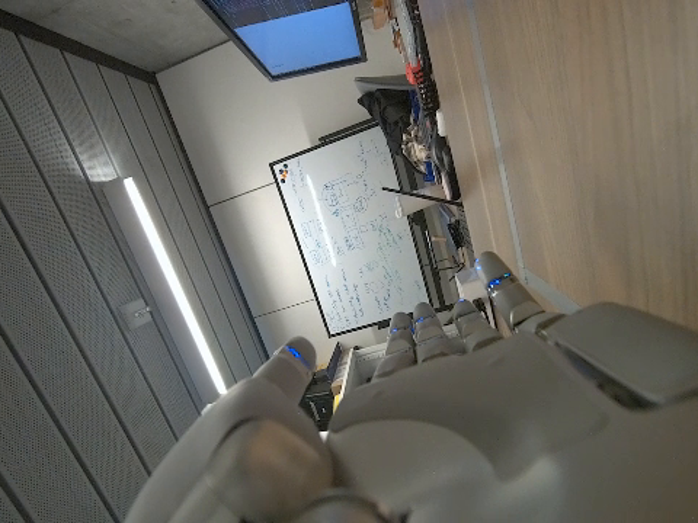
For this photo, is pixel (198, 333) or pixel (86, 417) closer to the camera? That's pixel (86, 417).
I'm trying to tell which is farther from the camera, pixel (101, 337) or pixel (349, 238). Pixel (349, 238) is deeper.
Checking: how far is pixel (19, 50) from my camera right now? 1.58 m or so.
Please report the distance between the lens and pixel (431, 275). 2.16 m from the camera.
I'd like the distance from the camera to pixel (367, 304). I'd say 2.26 m.
